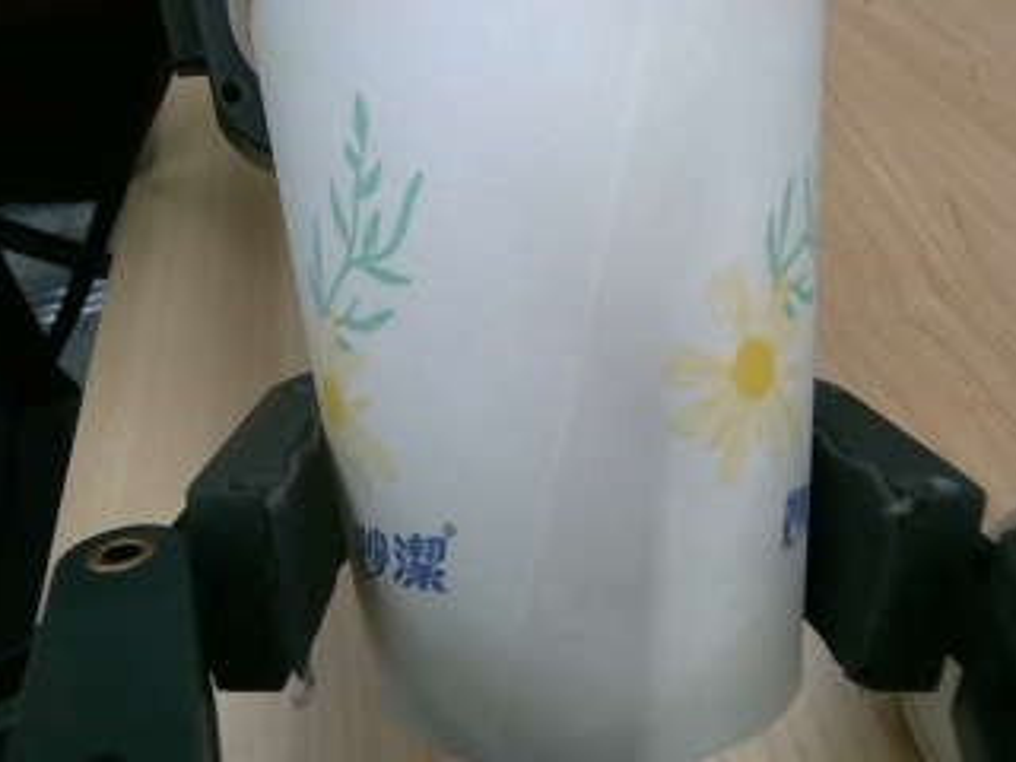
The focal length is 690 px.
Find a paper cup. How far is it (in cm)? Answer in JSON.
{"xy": [547, 153], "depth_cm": 5.4}
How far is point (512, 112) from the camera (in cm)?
5.3
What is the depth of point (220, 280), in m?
0.299
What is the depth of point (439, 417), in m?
0.063
